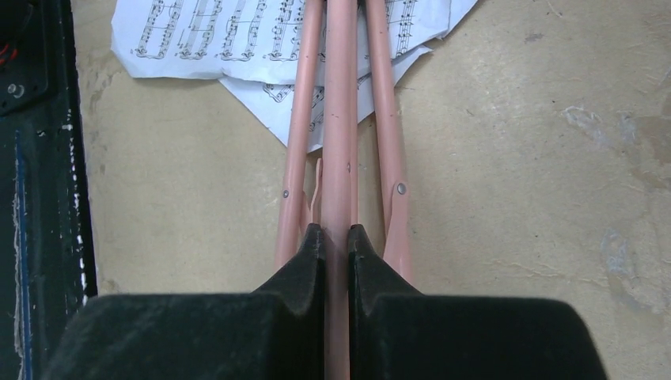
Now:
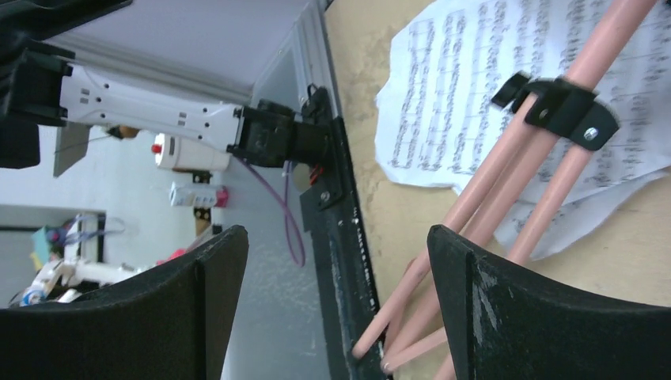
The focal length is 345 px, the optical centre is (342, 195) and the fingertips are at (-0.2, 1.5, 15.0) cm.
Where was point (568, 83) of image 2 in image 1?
out of view
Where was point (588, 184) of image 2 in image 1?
[366, 60]
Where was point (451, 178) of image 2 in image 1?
[219, 66]
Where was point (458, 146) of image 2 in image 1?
[229, 30]
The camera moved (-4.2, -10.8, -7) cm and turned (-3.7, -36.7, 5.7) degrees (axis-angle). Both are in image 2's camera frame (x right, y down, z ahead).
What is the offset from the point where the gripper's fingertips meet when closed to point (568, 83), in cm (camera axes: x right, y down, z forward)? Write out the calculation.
In image 1: out of view, so can't triangulate
Depth by eye ≈ 20.3 cm
Right of the camera ≈ 13.5 cm
Down from the camera ≈ -6.7 cm
Offset = (right, down, depth) − fingertips = (13.5, -6.7, 20.3) − (-0.2, 1.5, 15.0) = (13.7, -8.2, 5.3) cm
If I closed now, would that point be between the fingertips? no
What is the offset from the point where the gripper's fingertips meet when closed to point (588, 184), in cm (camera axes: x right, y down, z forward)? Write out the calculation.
In image 1: (366, 60)
Lens distortion: small
Without the rotation = (366, 60) rotated by (3.7, 36.7, -5.7) degrees = (621, -29)
Disparity in y = -29 − 184 = -213 px
Pixels from centre = -29 − 195 = -224 px
Depth = (focal length × move down − pixels from centre × move ahead) ÷ disparity = (345 × (-10.8) − (-224) × (-7)) ÷ (-213) = (-3726 − 1568) ÷ (-213) = -5294 ÷ (-213) = 24.9 cm
Right of the camera ≈ 18.0 cm
Down from the camera ≈ -0.8 cm
Offset = (right, down, depth) − fingertips = (18.0, -0.8, 24.9) − (-0.2, 1.5, 15.0) = (18.2, -2.3, 9.9) cm
If I closed now, would that point be between the fingertips? no
